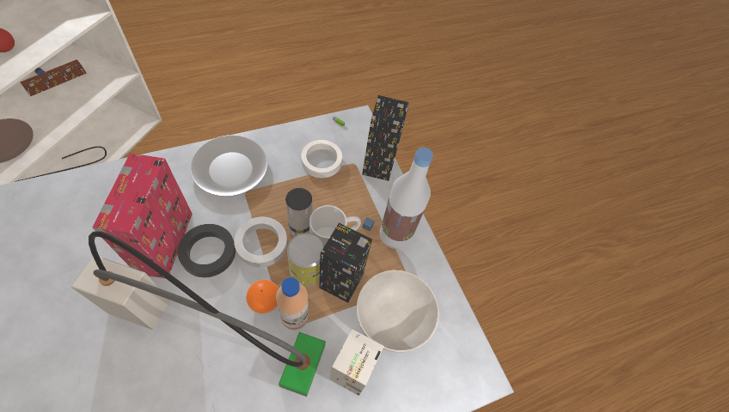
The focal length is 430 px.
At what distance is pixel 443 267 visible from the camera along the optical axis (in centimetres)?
96.0

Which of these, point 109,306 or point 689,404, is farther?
point 689,404

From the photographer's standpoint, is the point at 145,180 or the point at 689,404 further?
the point at 689,404

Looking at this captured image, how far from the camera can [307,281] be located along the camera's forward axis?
878mm

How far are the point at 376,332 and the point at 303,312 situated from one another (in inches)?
6.41

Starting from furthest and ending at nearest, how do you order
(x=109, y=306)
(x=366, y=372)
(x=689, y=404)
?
1. (x=689, y=404)
2. (x=109, y=306)
3. (x=366, y=372)

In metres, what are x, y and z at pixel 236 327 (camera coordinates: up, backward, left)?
(-0.175, -0.617, 0.183)

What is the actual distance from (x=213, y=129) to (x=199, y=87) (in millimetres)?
274

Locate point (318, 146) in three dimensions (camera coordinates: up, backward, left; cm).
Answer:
(15.0, -108.0, 11.6)

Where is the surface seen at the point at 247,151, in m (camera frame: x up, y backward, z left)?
(0.134, -1.057, 0.289)

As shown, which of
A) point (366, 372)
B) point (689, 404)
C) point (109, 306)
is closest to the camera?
point (366, 372)

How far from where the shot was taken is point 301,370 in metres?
0.784

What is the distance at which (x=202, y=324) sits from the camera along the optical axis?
846mm

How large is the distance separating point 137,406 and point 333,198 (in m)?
0.560

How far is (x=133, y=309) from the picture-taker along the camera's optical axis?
734mm

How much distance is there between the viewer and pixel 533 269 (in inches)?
69.05

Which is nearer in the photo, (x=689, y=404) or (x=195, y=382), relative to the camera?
(x=195, y=382)

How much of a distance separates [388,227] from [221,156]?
0.453 meters

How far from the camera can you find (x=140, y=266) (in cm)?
84.0

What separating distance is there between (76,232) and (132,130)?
1.128 metres

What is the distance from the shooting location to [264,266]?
91.5cm

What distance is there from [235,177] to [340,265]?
414mm

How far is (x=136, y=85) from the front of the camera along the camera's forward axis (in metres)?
1.792
